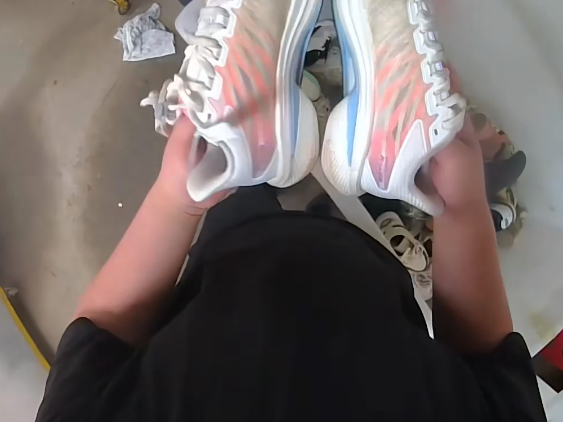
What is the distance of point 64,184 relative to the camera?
5.296ft

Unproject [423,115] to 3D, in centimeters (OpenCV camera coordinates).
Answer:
(10.3, -7.2, 23.0)

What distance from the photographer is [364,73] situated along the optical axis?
243 millimetres

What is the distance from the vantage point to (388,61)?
0.722 feet

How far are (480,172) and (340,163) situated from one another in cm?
13.0

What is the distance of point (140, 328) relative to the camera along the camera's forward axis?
309 mm

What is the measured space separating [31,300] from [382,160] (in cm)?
230.3

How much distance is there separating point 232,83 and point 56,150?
6.102ft

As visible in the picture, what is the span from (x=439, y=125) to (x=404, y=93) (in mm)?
34

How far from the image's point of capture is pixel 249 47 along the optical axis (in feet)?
0.701

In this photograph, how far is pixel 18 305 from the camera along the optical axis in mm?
1748

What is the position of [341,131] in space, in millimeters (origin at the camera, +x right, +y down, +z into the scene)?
(49, -65, 273)

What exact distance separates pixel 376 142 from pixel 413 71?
0.065 metres

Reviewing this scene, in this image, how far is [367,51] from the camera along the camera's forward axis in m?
0.227

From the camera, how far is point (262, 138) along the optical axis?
0.855ft

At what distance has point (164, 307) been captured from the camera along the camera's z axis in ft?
1.040

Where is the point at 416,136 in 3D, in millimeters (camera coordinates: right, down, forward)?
(100, -57, 239)
